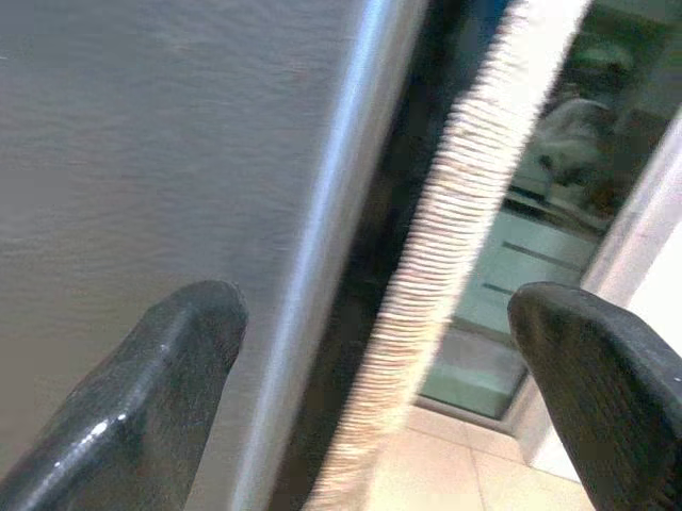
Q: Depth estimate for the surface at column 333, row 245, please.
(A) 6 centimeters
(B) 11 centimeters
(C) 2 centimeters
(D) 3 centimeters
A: B
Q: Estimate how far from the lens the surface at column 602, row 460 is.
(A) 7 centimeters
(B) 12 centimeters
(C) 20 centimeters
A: A
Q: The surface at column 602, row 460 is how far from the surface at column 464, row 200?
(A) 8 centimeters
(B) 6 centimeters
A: B
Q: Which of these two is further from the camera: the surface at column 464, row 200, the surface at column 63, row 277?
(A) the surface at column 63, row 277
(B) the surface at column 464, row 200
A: A
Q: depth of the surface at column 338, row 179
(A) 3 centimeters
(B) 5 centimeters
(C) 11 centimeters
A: C
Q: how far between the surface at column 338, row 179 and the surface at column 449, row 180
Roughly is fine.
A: 3 centimeters
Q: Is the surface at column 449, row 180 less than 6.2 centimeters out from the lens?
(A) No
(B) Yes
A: A
